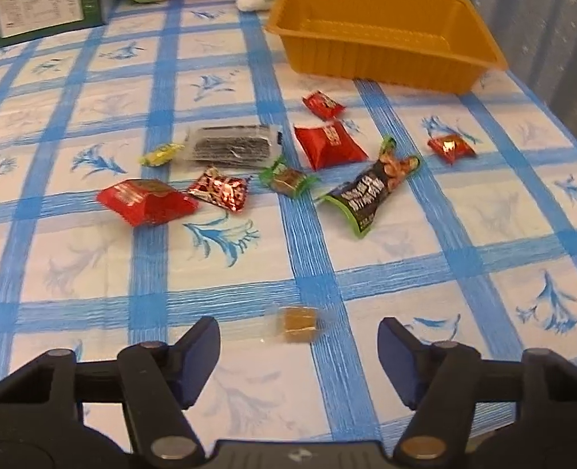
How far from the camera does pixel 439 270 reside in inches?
12.08

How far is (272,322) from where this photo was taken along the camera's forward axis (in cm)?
27.8

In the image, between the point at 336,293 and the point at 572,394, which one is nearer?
the point at 572,394

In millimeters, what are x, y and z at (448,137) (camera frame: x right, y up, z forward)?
(154, 93, 385)

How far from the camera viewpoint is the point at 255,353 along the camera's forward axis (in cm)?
26.3

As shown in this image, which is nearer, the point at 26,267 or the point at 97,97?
the point at 26,267

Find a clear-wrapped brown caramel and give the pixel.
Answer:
[297, 320]

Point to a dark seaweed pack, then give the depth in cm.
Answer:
(230, 144), 36.3 cm

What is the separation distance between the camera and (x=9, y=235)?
12.39 inches

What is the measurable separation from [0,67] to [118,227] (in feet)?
1.40

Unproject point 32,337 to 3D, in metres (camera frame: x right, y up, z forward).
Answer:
(-0.181, -0.074, 0.258)

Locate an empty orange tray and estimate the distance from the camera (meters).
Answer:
(474, 31), 0.478 meters

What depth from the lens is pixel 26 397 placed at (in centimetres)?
7.6

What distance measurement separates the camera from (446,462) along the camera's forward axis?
0.186 ft

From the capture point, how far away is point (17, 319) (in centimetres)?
26.5

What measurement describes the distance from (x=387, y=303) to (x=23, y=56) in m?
0.62

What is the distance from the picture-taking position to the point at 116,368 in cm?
8.8

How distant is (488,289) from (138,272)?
26.0cm

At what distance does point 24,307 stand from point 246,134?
23.6 centimetres

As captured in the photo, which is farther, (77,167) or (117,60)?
(117,60)
